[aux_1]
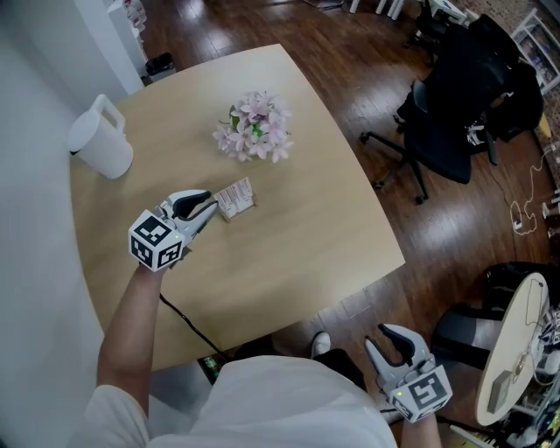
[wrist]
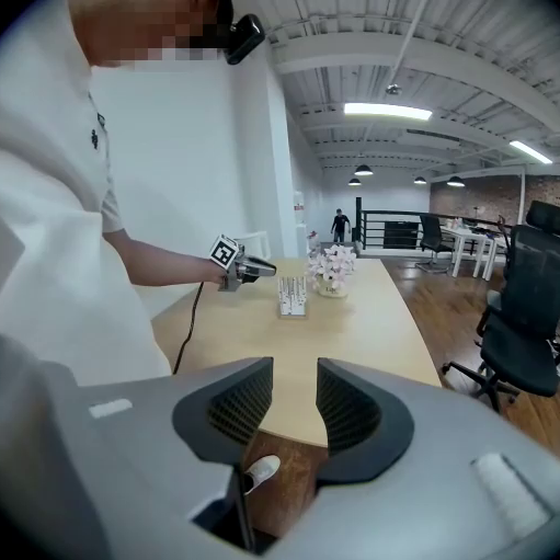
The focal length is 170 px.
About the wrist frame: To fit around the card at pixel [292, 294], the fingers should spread 87 mm.
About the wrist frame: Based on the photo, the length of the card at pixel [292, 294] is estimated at 135 mm.
